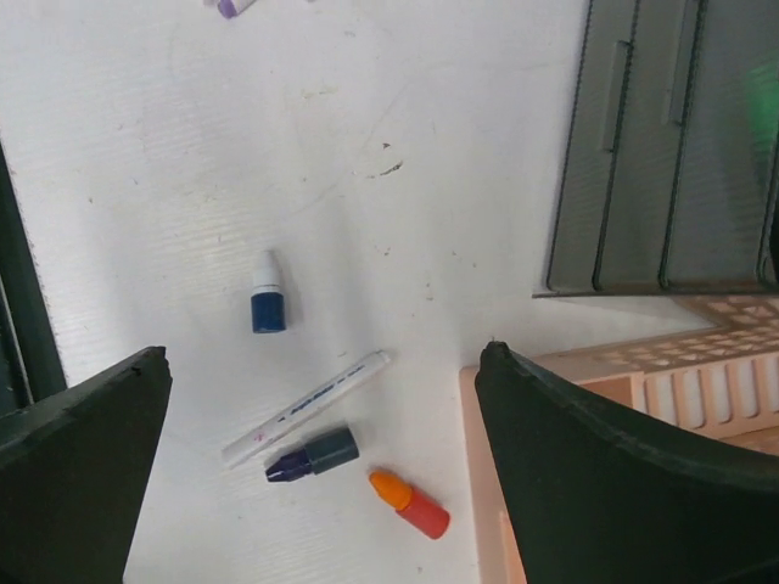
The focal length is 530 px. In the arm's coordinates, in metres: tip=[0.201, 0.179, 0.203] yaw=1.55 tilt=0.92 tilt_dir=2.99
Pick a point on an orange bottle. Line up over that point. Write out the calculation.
Orange bottle: at (419, 510)
Where the gripper would land: (279, 333)
Error right in the image ≈ 0.087 m
Error up in the image ≈ -0.114 m
Image right, in the arm's axes = (cos(yaw), sin(yaw)) = (cos(1.55), sin(1.55)) = (0.021, 1.000)
Image up, in the arm's axes = (-sin(yaw), cos(yaw)) = (-1.000, 0.021)
Move = error right × image right + error up × image up = 0.087 × (0.021, 1.000) + (-0.114) × (-1.000, 0.021) = (0.116, 0.085) m
Goal = tip + move = (0.201, 0.179) + (0.116, 0.085) = (0.317, 0.264) m
Length of the move = √(0.116² + 0.085²) = 0.144 m
Already lined up (within 0.02 m)? 0.144 ≥ 0.02, so no
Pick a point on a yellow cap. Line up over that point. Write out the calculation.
Yellow cap: at (393, 489)
Where the gripper would land: (279, 333)
Error right in the image ≈ 0.071 m
Error up in the image ≈ -0.101 m
Image right, in the arm's axes = (cos(yaw), sin(yaw)) = (cos(1.55), sin(1.55)) = (0.021, 1.000)
Image up, in the arm's axes = (-sin(yaw), cos(yaw)) = (-1.000, 0.021)
Move = error right × image right + error up × image up = 0.071 × (0.021, 1.000) + (-0.101) × (-1.000, 0.021) = (0.102, 0.069) m
Goal = tip + move = (0.201, 0.179) + (0.102, 0.069) = (0.303, 0.248) m
Length of the move = √(0.102² + 0.069²) = 0.123 m
Already lined up (within 0.02 m)? 0.123 ≥ 0.02, so no
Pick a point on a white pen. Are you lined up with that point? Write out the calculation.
White pen: at (257, 441)
Where the gripper would land: (279, 333)
Error right in the image ≈ -0.015 m
Error up in the image ≈ -0.067 m
Image right, in the arm's axes = (cos(yaw), sin(yaw)) = (cos(1.55), sin(1.55)) = (0.021, 1.000)
Image up, in the arm's axes = (-sin(yaw), cos(yaw)) = (-1.000, 0.021)
Move = error right × image right + error up × image up = -0.015 × (0.021, 1.000) + (-0.067) × (-1.000, 0.021) = (0.067, -0.016) m
Goal = tip + move = (0.201, 0.179) + (0.067, -0.016) = (0.268, 0.163) m
Length of the move = √(0.067² + (-0.016)²) = 0.069 m
Lined up (within 0.02 m)? 0.069 ≥ 0.02, so no
